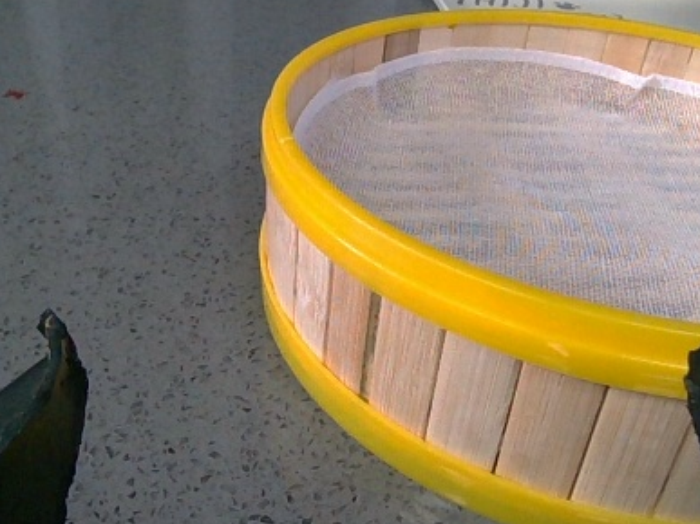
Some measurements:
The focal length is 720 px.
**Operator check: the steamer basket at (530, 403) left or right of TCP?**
right

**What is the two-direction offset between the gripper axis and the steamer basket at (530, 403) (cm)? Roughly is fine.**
right by 4cm and down by 5cm

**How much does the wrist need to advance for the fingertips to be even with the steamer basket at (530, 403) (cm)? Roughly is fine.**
4cm

